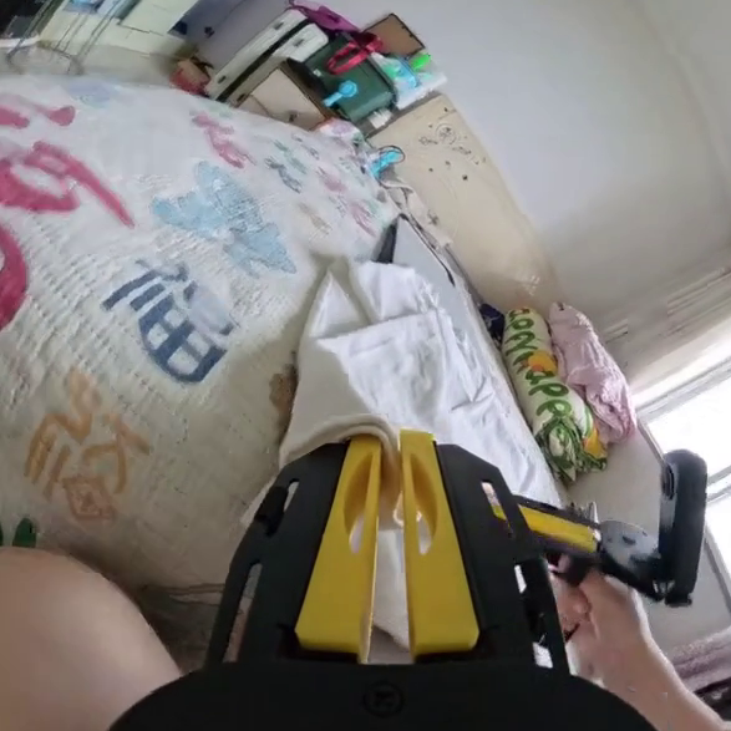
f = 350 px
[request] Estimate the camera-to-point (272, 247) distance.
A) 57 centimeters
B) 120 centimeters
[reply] A)
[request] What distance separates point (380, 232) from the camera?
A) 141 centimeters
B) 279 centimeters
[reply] A)
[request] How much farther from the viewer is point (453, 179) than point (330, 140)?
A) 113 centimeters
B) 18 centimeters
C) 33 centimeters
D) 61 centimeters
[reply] A)
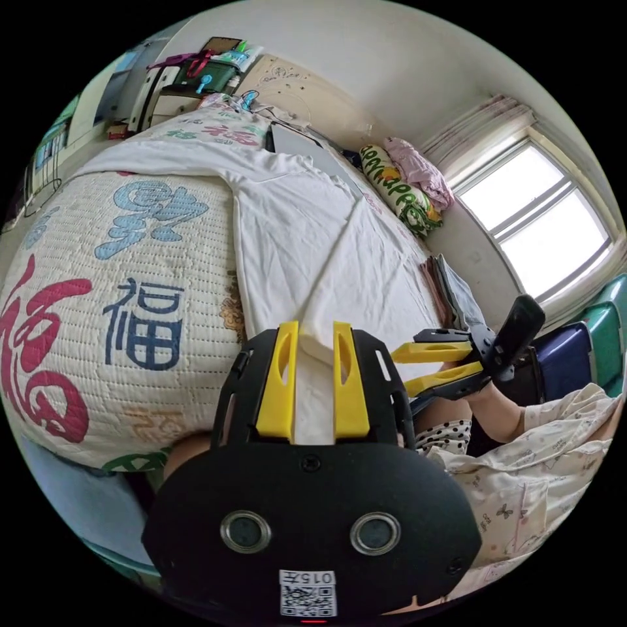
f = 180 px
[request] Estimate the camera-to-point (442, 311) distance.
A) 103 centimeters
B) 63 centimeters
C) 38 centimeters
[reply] A)
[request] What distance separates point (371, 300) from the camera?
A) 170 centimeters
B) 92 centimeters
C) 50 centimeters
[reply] C)
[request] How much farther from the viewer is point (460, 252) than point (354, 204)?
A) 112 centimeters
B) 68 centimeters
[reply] A)
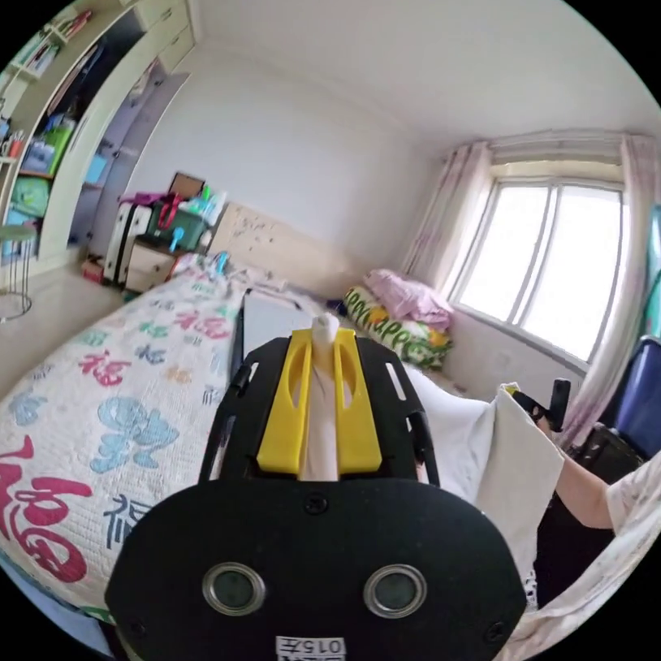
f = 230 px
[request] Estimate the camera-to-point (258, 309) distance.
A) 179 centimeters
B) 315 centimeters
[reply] A)
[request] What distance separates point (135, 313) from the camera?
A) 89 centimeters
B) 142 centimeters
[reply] A)
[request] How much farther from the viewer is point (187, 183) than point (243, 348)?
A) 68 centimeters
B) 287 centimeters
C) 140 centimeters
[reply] C)
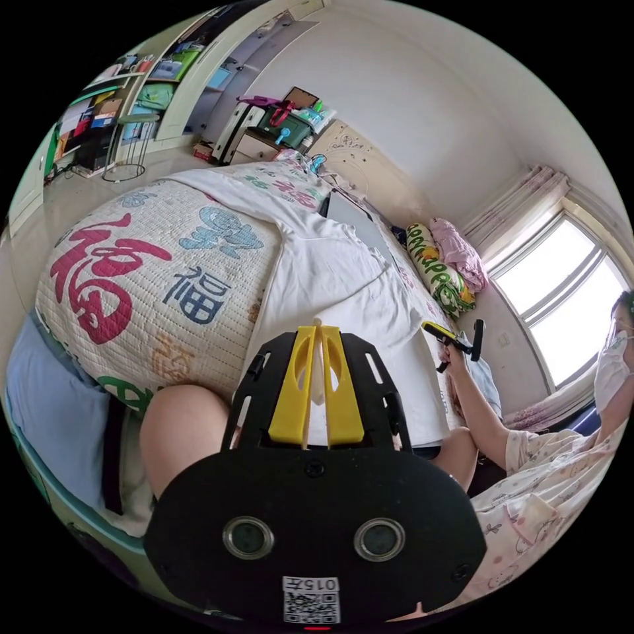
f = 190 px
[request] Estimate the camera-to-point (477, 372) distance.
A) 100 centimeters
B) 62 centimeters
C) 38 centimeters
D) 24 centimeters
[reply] A)
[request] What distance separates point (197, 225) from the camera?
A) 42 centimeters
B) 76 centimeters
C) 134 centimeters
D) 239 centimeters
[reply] A)
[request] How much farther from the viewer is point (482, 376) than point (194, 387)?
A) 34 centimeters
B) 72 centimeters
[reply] B)
